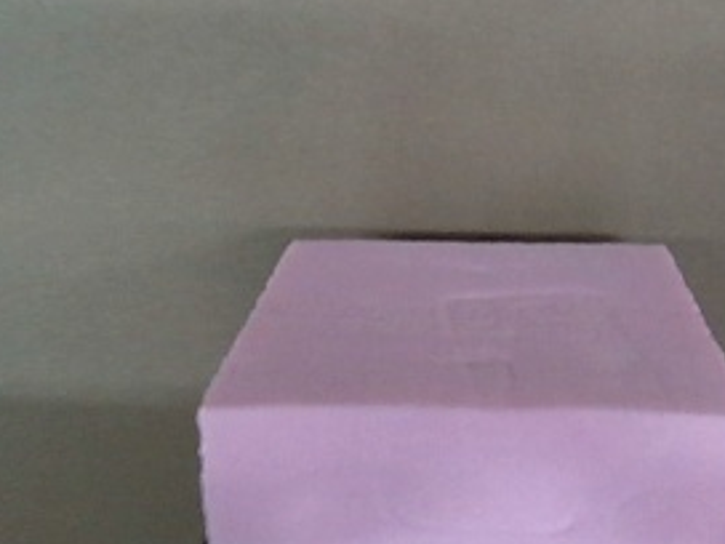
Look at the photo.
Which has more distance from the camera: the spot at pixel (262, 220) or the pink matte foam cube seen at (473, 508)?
My answer is the spot at pixel (262, 220).
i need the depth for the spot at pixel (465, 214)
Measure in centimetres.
18 centimetres or so.
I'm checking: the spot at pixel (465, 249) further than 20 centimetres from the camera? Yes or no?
No.
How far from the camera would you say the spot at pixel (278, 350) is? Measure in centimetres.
12 centimetres or so.
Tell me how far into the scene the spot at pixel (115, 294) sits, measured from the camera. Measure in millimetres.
Its depth is about 196 millimetres.
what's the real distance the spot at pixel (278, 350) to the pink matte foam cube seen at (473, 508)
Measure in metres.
About 0.03 metres.
